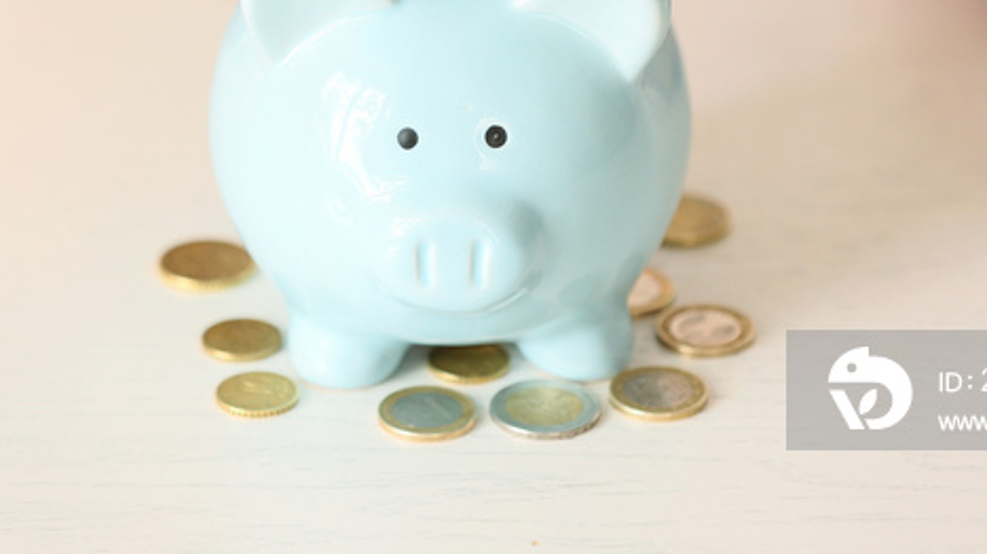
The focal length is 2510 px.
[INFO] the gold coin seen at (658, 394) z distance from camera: 59.4 centimeters
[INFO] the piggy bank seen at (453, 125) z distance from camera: 55.8 centimeters
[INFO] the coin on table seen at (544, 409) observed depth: 59.0 centimeters
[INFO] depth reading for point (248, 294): 64.7 centimeters
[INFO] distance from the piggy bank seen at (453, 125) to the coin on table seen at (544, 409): 7.8 centimeters
